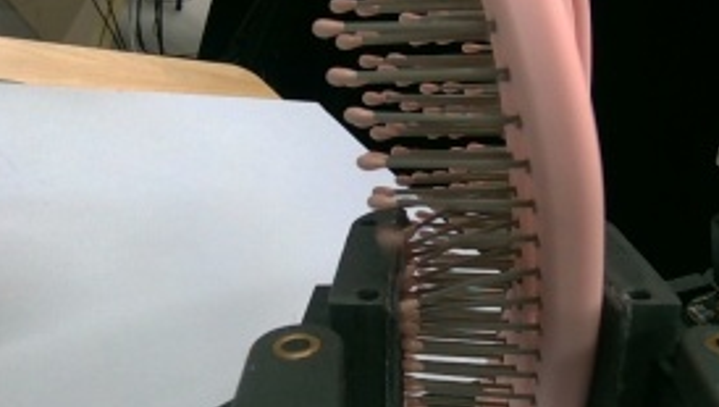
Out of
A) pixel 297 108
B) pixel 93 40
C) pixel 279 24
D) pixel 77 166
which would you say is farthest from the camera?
pixel 93 40

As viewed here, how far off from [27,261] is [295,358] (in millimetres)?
236

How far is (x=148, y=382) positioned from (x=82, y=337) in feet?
0.107

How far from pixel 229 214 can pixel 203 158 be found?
58 mm

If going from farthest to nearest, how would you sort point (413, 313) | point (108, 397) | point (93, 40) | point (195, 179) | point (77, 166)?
point (93, 40) > point (195, 179) > point (77, 166) > point (108, 397) > point (413, 313)

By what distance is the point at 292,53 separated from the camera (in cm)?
142.9

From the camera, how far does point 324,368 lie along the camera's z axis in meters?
0.069

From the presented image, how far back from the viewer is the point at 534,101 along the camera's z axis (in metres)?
0.073

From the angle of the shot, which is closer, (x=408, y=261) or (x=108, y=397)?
(x=408, y=261)

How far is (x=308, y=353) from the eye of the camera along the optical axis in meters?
0.072

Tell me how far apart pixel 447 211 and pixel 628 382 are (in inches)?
1.46

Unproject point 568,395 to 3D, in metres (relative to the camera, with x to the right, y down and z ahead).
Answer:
(0.031, 0.028, 0.080)

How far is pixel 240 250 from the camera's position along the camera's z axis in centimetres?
33.4

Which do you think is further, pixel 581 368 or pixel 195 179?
pixel 195 179

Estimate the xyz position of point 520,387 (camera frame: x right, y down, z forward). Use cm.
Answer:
(2.5, 2.9, 8.6)

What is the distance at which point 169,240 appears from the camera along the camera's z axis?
0.316m

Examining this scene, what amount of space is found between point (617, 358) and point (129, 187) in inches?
12.25

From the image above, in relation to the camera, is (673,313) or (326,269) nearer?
(673,313)

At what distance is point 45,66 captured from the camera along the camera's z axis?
43.7 cm

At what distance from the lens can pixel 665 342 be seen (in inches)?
2.88

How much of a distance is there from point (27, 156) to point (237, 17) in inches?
46.17

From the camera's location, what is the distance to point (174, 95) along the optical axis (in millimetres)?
451

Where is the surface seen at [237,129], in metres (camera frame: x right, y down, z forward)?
(-0.092, -0.056, 0.450)
